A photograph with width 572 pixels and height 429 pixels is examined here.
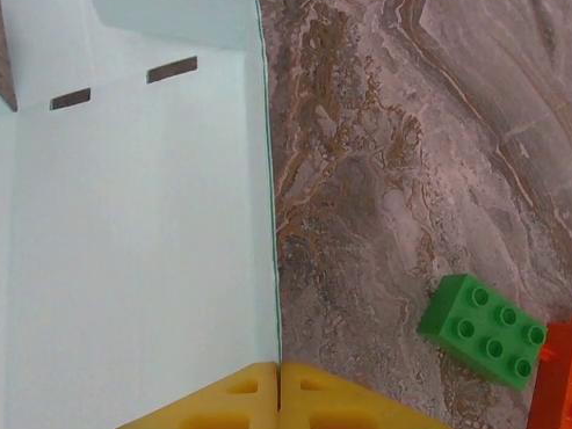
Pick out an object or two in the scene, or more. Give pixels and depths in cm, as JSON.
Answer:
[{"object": "panel", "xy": [110, 239], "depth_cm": 15.1}, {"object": "green brick", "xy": [483, 327], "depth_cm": 20.0}]

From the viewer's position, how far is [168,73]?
155mm

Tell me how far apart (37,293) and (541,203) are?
0.24m

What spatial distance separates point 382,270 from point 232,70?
0.383ft

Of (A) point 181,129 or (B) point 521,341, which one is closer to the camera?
(A) point 181,129

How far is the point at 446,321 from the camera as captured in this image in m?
0.20

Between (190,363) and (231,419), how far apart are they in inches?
2.92

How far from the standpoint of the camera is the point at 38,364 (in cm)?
14.8

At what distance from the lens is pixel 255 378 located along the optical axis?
0.08 meters

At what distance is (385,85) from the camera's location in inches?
9.22

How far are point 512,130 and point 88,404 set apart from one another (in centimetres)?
24.1

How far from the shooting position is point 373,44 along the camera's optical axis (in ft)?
0.78

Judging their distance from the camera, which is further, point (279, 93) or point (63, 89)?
point (279, 93)

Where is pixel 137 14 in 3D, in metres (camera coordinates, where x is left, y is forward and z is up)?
(0.049, 0.149, 0.067)

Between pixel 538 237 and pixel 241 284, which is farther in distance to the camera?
pixel 538 237

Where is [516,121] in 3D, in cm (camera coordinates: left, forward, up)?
(-12.7, 25.2, 5.2)

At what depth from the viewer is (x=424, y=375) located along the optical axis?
211mm

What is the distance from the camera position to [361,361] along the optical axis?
20.4 cm
